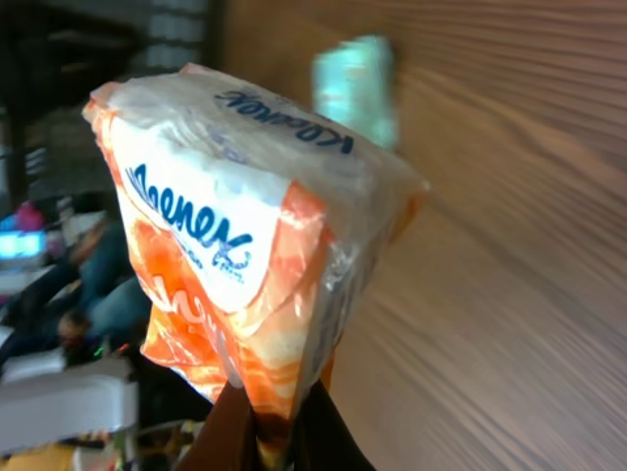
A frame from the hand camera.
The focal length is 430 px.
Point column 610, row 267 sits 8.9 inches from the camera.
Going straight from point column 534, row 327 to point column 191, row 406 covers 13.7 inches.
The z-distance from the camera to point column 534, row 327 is 10.2 inches.
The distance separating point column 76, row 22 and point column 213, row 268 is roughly 12.1 inches.
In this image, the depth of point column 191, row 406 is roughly 17.7 inches.
